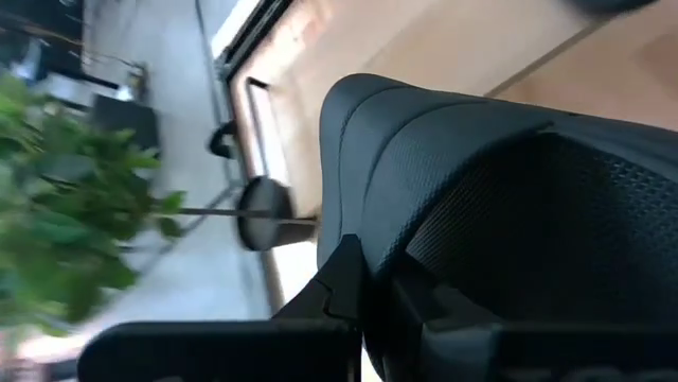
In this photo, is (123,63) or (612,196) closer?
(612,196)

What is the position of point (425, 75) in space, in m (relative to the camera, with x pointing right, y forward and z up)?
(0.076, 0.310, 0.107)

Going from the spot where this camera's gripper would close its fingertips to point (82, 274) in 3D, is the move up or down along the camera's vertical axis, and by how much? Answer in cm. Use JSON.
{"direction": "down", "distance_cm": 5.1}

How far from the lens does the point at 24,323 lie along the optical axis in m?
0.284

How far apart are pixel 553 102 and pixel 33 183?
480 mm

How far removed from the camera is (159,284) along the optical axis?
327.7cm

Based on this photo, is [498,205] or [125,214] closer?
[498,205]

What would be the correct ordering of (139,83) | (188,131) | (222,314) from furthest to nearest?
(139,83)
(188,131)
(222,314)

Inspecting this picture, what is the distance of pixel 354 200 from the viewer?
11.3 cm

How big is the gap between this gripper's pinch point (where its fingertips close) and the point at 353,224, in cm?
1.1

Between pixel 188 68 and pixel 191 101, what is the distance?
0.417m

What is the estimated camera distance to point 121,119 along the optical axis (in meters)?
3.516

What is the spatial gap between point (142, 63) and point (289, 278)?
196.75 inches

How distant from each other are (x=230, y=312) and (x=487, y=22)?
252.3cm

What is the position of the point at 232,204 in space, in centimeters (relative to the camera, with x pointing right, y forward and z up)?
(-81.6, 256.9, -7.7)

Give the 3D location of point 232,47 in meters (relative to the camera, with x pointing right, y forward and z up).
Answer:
(-0.267, 0.838, 0.360)

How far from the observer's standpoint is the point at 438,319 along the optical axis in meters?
0.058

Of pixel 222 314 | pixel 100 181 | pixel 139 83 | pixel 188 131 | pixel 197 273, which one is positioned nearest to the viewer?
pixel 100 181

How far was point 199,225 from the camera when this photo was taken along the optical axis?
2.903m

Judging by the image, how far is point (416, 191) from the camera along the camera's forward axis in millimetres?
80

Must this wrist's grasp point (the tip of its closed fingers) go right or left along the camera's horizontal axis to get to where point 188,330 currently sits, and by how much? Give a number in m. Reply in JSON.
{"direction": "left", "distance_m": 0.025}

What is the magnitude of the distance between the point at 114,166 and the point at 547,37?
0.380 meters

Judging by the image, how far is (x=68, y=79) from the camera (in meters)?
4.196

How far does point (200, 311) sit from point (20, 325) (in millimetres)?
2688

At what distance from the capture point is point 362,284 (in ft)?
0.246

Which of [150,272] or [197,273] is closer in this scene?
[197,273]

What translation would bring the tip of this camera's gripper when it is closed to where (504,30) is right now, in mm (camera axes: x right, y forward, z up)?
(118, 158, 148)
